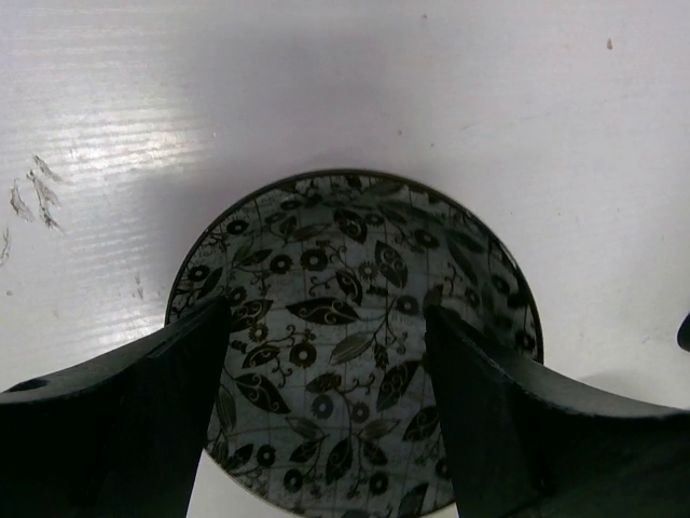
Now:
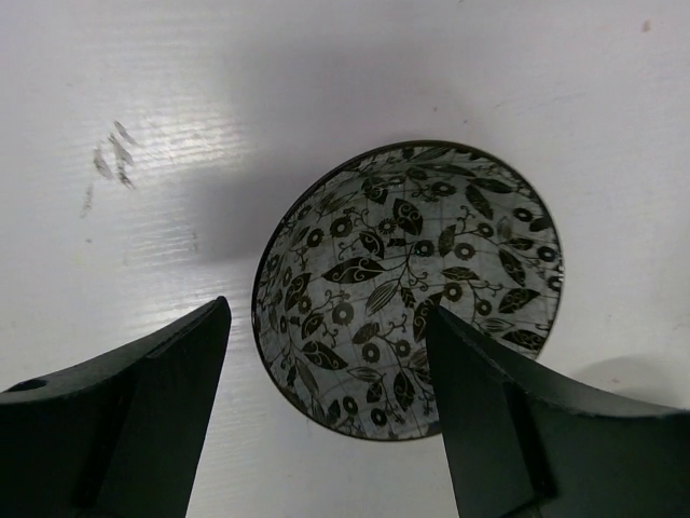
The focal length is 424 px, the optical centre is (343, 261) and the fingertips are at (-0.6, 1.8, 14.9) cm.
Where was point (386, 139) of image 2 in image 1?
[343, 160]
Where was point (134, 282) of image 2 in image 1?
[68, 336]
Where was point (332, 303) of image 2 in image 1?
[293, 339]
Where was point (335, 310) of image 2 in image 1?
[295, 348]
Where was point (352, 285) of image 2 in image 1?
[320, 326]
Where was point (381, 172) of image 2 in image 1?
[345, 203]
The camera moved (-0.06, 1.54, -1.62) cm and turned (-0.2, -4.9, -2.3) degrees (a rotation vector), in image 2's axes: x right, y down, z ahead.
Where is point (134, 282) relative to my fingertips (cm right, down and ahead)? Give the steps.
Match in image 1: (68, 336)
Lens distortion: small
Without the rotation = (68, 336) rotated by (0.2, 4.9, 2.3) degrees = (114, 321)
Shift in y = 321 - 282 = 39 px
Pixels from centre = 321 - 261 = 60 px
Depth = (focal length * move down - pixels from centre * move ahead) / shift = (424 * 1.54 - 60 * (-1.62)) / 39 = (652.96 - (-97.2)) / 39 = 750.16 / 39 = 19.2 cm
Right of the camera = (x - centre x) * depth / focal length = (134 - 343) * 19.2 / 424 = -9.5 cm
Down from the camera = (y - centre y) * depth / focal length = (282 - 261) * 19.2 / 424 = 1.0 cm
From the fingertips = (right, down, depth) - fingertips = (-9.5, 1.0, 19.2) - (-0.6, 1.8, 14.9) = (-8.9, -0.8, 4.3) cm
Would closing now pinch that exact spot? no
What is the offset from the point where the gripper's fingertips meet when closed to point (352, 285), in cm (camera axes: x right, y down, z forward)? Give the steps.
Match in image 1: (320, 326)
Lens distortion: small
Without the rotation = (320, 326) rotated by (0.2, 4.9, 2.3) degrees = (354, 324)
Shift in y = 324 - 285 = 39 px
Pixels from centre = 324 - 261 = 63 px
Depth = (focal length * move down - pixels from centre * move ahead) / shift = (424 * 1.54 - 63 * (-1.62)) / 39 = (652.96 - (-102.06)) / 39 = 755.02 / 39 = 19.4 cm
Right of the camera = (x - centre x) * depth / focal length = (352 - 343) * 19.4 / 424 = 0.4 cm
Down from the camera = (y - centre y) * depth / focal length = (285 - 261) * 19.4 / 424 = 1.1 cm
From the fingertips = (right, down, depth) - fingertips = (0.4, 1.1, 19.4) - (-0.6, 1.8, 14.9) = (1.0, -0.7, 4.5) cm
Would closing now pinch that exact spot? no
